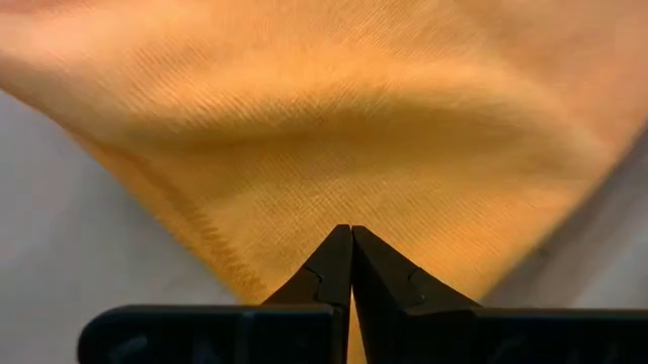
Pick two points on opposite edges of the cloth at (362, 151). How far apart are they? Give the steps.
Actual size ~ 22.3 cm
Opposite edges: (88, 151), (623, 151)
Size in the image = 623 - 88 = 535 px
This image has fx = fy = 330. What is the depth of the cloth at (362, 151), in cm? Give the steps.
Depth = focal length * actual size / size in the image = 330 * 22.3 / 535 = 13.8 cm
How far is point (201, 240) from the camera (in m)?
0.12
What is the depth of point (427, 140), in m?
0.13
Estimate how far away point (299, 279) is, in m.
0.07
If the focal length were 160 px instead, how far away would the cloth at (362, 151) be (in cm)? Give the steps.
Depth = focal length * actual size / size in the image = 160 * 22.3 / 535 = 6.7 cm
